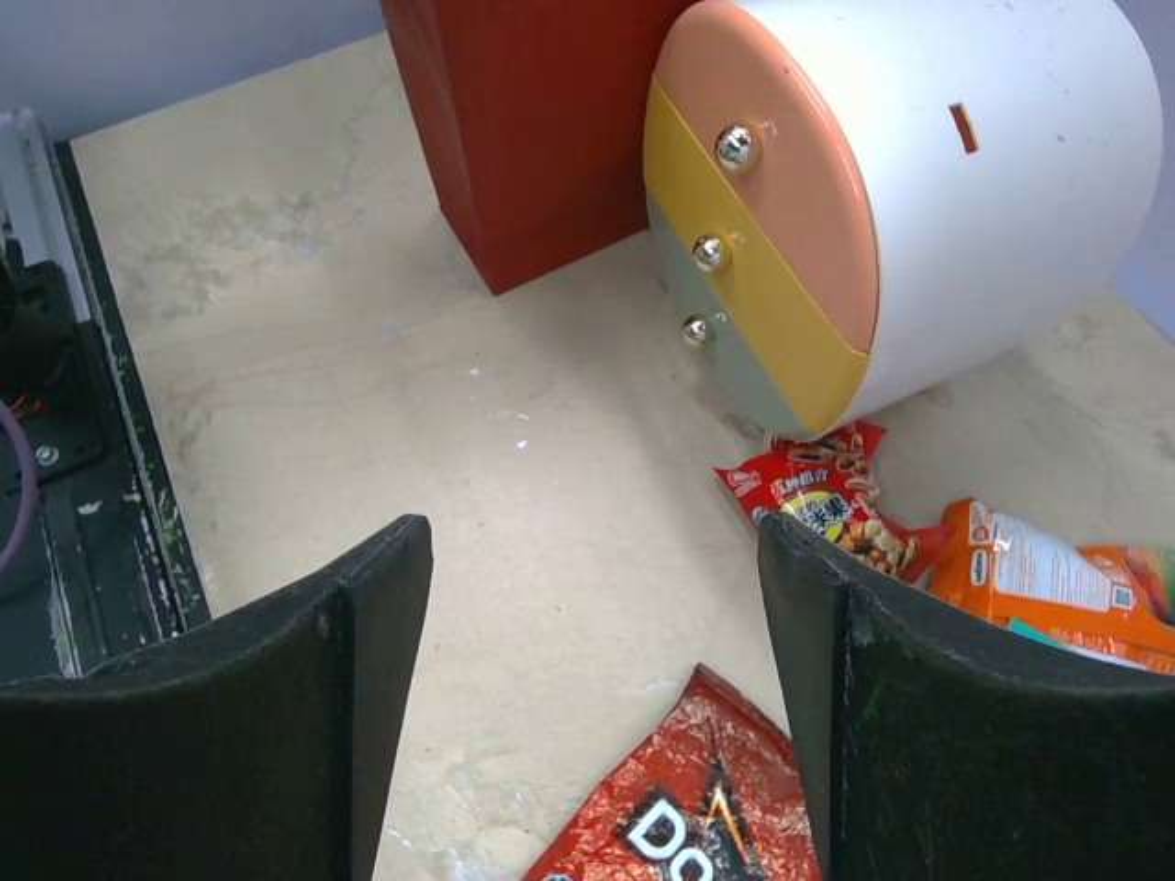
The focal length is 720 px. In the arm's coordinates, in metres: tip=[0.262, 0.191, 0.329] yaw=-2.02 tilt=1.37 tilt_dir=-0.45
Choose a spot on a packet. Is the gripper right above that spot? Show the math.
Packet: pixel (704, 806)
Going straight down, the gripper lands at: (609, 719)
Gap right in the image ≈ 0.051 m
Gap up in the image ≈ -0.049 m
Image right, in the arm's axes = (cos(yaw), sin(yaw)) = (cos(-2.02), sin(-2.02)) = (-0.434, -0.901)
Image up, in the arm's axes = (-sin(yaw), cos(yaw)) = (0.901, -0.434)
Move = gap right * image right + gap up * image up = 0.051 * (-0.434, -0.901) + (-0.049) * (0.901, -0.434) = (-0.066, -0.025) m
Goal = tip + move = (0.262, 0.191) + (-0.066, -0.025) = (0.196, 0.166) m
Distance to move = sqrt((-0.066)^2 + (-0.025)^2) = 0.071 m
Lined up (within 0.02 m)? 0.071 >= 0.02, so no
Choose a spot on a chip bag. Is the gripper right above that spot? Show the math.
Chip bag: pixel (817, 481)
Going straight down, the gripper lands at: (609, 719)
Gap right in the image ≈ 0.129 m
Gap up in the image ≈ 0.130 m
Image right, in the arm's axes = (cos(yaw), sin(yaw)) = (cos(-2.02), sin(-2.02)) = (-0.434, -0.901)
Image up, in the arm's axes = (-sin(yaw), cos(yaw)) = (0.901, -0.434)
Move = gap right * image right + gap up * image up = 0.129 * (-0.434, -0.901) + 0.130 * (0.901, -0.434) = (0.061, -0.173) m
Goal = tip + move = (0.262, 0.191) + (0.061, -0.173) = (0.323, 0.018) m
Distance to move = sqrt(0.061^2 + (-0.173)^2) = 0.183 m
Lined up (within 0.02 m)? 0.183 >= 0.02, so no
